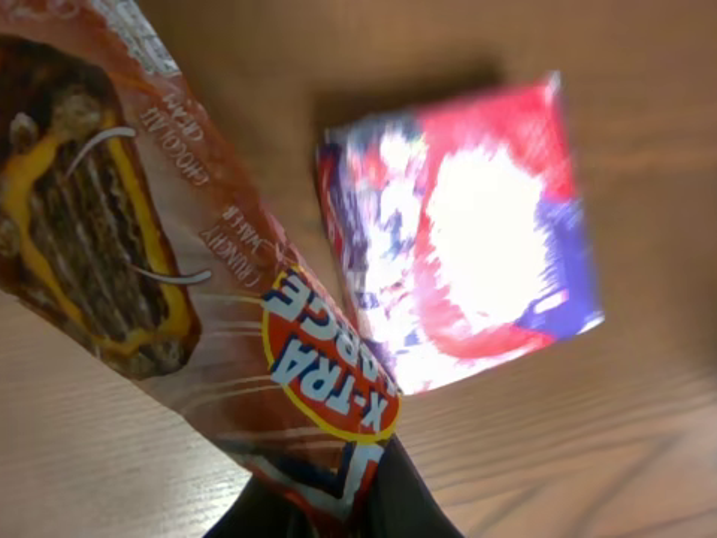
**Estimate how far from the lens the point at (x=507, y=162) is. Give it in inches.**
It's 9.1 in away.

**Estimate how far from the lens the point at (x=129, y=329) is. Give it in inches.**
It's 2.1 in away.

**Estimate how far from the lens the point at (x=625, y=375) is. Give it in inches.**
It's 13.1 in away.

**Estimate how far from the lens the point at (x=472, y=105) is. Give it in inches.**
It's 9.1 in away.

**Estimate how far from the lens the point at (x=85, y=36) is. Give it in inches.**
It's 2.0 in away.

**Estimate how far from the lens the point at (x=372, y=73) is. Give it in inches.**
It's 10.7 in away.

